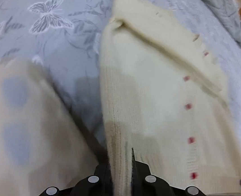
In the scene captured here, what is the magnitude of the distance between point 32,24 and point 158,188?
13.15 inches

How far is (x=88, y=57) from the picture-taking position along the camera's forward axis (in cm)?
25.0

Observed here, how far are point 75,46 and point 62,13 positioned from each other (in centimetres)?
10.4

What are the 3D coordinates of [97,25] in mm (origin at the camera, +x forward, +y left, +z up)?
(278, 51, 165)

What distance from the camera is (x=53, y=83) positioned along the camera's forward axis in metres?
0.214

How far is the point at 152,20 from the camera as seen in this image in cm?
29.7

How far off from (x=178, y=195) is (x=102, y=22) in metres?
0.334

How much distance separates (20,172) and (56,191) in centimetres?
7.9

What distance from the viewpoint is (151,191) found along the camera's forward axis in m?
0.066

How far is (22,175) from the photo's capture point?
9.7cm

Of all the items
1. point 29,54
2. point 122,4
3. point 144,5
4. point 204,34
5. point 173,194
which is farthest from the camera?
point 204,34

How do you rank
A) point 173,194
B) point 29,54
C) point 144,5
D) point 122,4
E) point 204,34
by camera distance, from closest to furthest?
point 173,194 < point 29,54 < point 122,4 < point 144,5 < point 204,34

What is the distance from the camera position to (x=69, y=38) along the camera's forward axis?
9.58 inches

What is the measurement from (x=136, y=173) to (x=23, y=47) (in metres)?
0.273

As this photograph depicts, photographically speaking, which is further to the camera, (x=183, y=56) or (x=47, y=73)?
(x=183, y=56)

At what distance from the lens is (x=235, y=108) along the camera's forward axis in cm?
49.7

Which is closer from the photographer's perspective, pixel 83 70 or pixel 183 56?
pixel 83 70

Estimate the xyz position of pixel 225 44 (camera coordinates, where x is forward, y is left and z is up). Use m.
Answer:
(0.691, -0.704, 0.401)

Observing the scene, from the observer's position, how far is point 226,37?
0.802m

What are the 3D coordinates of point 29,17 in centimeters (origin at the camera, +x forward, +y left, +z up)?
(21.7, 19.8, 18.7)

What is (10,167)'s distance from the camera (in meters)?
0.095

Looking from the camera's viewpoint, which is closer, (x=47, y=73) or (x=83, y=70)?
(x=47, y=73)

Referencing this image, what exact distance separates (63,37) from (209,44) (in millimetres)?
599
